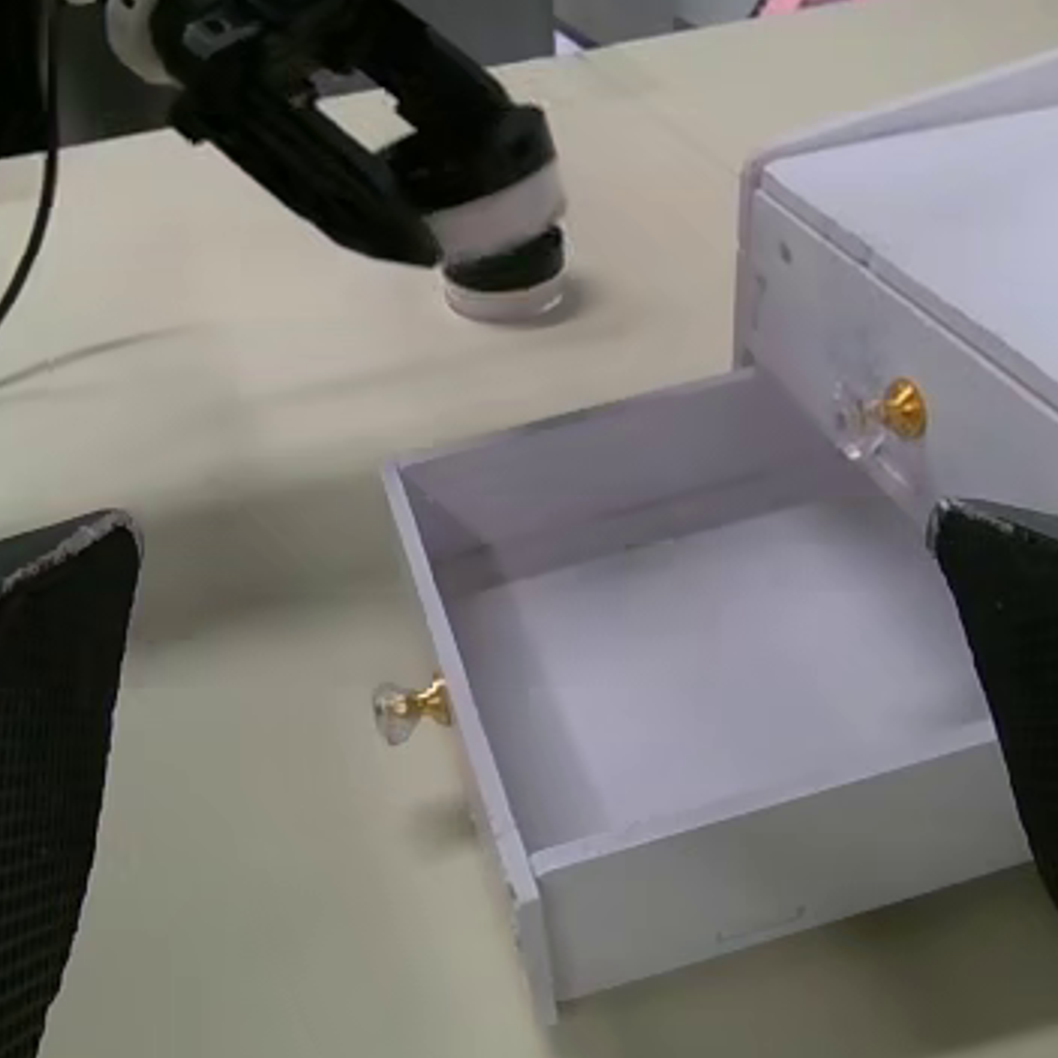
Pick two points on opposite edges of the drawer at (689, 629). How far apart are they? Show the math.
Real size: about 14.3 cm
Edge pixels: (619, 406), (786, 934)
Size in the image = sqrt((786 - 619)^2 + (934 - 406)^2) = 554 px
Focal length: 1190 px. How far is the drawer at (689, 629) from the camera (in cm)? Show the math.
Depth = focal length * real size / size in the image = 1190 * 14.3 / 554 = 30.7 cm
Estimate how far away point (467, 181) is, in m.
0.344
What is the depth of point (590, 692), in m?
0.318
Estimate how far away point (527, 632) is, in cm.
33.8
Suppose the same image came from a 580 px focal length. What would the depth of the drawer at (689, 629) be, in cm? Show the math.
Depth = focal length * real size / size in the image = 580 * 14.3 / 554 = 15.0 cm
